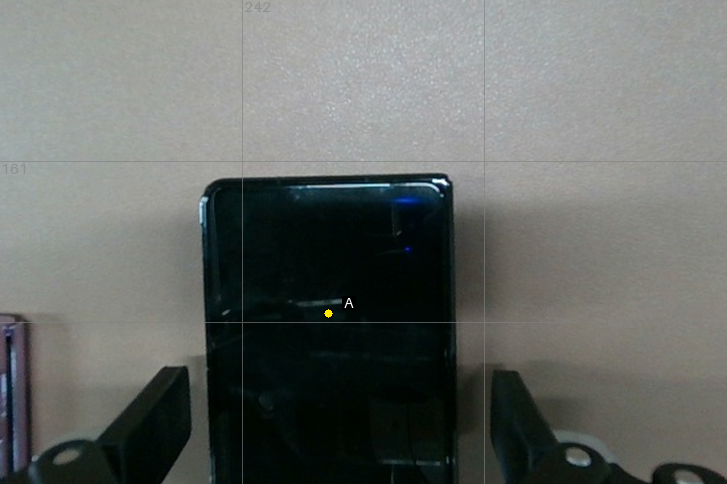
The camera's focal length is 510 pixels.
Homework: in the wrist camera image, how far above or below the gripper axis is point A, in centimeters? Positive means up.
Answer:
3.1
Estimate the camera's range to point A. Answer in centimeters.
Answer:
13.5
